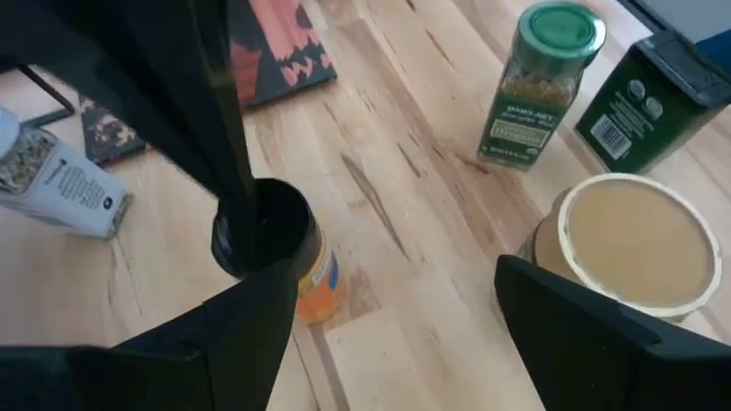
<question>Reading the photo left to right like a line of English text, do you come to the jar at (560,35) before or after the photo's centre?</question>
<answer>After.</answer>
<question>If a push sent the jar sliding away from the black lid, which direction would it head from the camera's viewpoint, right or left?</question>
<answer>Left.</answer>
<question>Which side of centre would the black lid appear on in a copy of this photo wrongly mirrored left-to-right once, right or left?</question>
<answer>Left.</answer>
